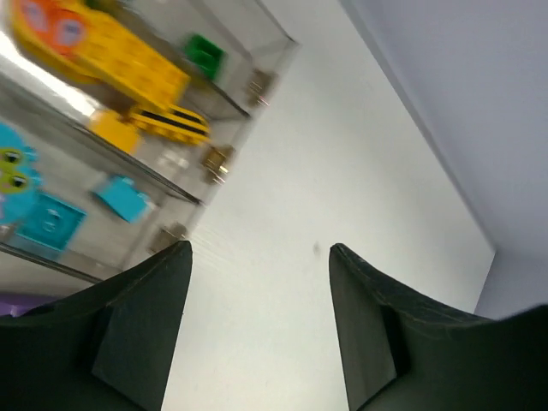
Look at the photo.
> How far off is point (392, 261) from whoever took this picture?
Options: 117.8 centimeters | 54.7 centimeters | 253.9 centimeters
54.7 centimeters
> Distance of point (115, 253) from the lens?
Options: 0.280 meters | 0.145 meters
0.280 meters
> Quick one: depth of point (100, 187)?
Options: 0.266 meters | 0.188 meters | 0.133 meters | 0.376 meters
0.266 meters
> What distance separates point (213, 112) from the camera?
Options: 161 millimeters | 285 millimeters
285 millimeters
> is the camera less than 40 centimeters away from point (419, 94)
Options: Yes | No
No
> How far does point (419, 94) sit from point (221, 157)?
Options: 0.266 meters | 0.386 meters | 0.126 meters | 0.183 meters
0.386 meters
